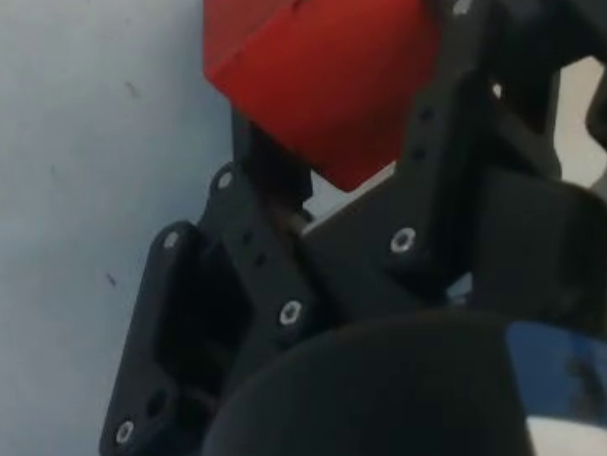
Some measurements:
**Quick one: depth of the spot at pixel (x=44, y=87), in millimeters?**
about 279 mm

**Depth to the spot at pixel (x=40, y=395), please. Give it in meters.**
about 0.347 m

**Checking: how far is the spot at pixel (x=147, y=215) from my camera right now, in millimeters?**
about 308 mm

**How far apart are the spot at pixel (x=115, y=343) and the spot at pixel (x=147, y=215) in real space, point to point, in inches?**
about 2.1 in

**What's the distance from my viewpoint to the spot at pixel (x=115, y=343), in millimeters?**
about 337 mm

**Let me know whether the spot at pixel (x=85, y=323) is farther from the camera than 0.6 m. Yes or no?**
no

